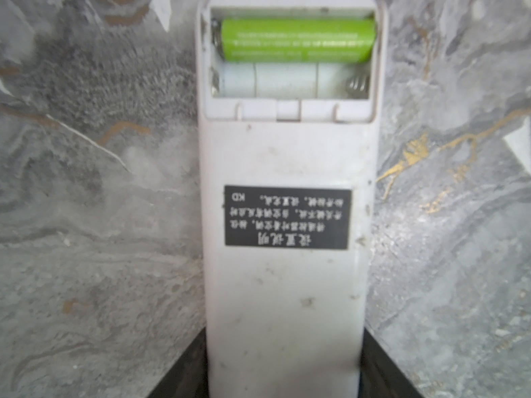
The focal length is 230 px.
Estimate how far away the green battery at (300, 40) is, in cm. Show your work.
True size ≈ 4.5 cm
Opposite edges: (215, 40), (374, 40)
Size in pixels = 374 - 215 = 159 px
Distance from the camera = focal length · true size / size in pixels = 230 · 4.5 / 159 = 6.5 cm
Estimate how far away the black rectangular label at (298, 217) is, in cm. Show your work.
True size ≈ 3.6 cm
Opposite edges: (225, 215), (349, 219)
Size in pixels = √((349 - 225)² + (219 - 215)²) = 124 px
Distance from the camera = focal length · true size / size in pixels = 230 · 3.6 / 124 = 6.7 cm
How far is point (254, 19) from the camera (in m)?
0.063
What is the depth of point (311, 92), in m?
0.073
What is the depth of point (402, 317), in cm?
9.6
